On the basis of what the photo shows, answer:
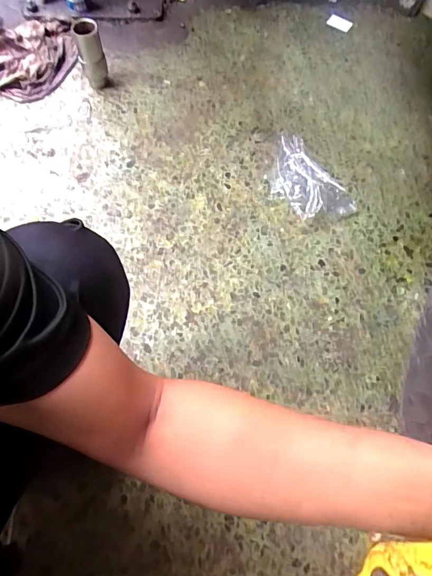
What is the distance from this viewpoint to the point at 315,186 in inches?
34.75

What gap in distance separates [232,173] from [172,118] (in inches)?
8.12

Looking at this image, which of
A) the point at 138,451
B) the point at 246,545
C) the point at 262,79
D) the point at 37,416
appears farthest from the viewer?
the point at 262,79

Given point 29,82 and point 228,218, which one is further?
point 29,82

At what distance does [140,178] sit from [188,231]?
0.175 meters

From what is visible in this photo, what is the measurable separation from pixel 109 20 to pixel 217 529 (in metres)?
1.205

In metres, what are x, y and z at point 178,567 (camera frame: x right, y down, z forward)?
(-0.058, 0.439, 0.657)

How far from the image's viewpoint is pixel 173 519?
0.687m

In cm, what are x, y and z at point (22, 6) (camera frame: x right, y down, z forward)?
(-49.7, -72.3, 107.6)

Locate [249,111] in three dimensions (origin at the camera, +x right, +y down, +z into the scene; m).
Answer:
(0.080, -0.428, 1.018)

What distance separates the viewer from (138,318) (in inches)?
32.10

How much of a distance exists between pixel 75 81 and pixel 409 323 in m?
0.934

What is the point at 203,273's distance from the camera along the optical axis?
33.34 inches

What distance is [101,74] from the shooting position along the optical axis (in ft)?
3.246

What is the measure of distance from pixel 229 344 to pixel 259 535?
1.051 feet

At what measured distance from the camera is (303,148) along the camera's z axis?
0.941m

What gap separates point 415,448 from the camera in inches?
11.50

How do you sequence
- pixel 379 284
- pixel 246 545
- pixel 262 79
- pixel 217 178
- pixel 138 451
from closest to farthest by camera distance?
pixel 138 451 < pixel 246 545 < pixel 379 284 < pixel 217 178 < pixel 262 79

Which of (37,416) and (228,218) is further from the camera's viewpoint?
(228,218)

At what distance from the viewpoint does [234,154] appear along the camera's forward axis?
3.148ft

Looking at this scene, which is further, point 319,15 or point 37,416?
point 319,15

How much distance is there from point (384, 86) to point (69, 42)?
0.804m

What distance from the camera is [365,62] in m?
1.075
